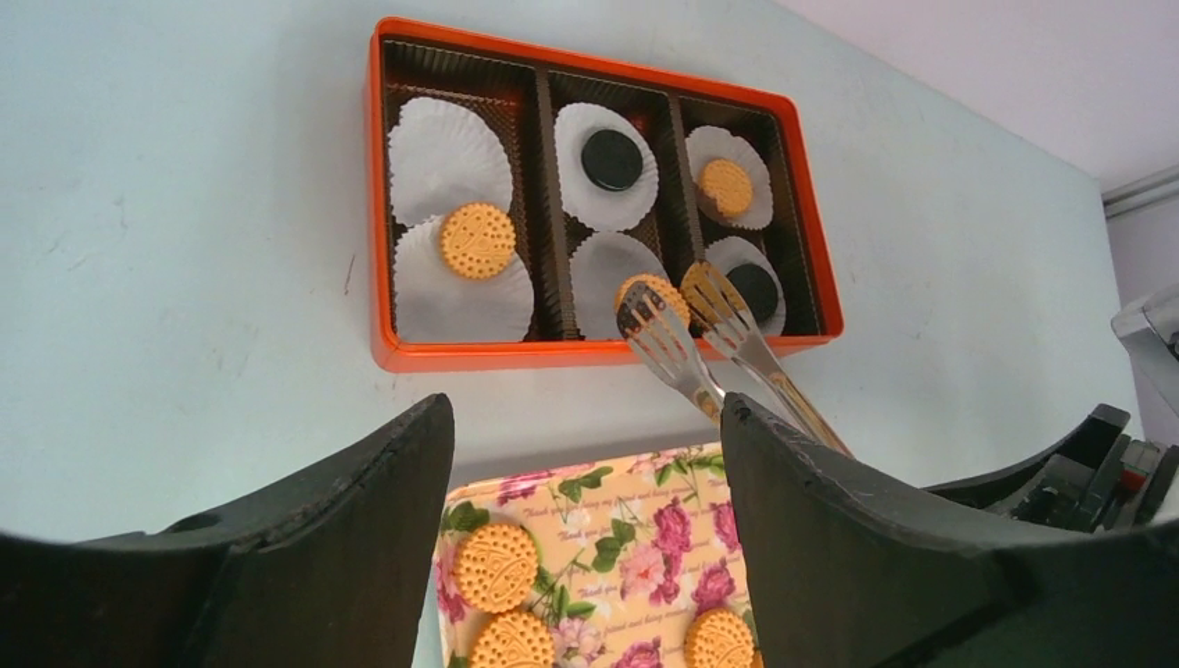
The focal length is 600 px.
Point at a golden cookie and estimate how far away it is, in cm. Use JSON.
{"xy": [497, 564], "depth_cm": 33.5}
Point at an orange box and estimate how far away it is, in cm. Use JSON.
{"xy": [701, 93], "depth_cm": 44.5}
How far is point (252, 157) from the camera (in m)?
0.35
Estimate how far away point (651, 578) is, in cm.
38.1
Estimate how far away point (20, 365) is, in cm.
28.0
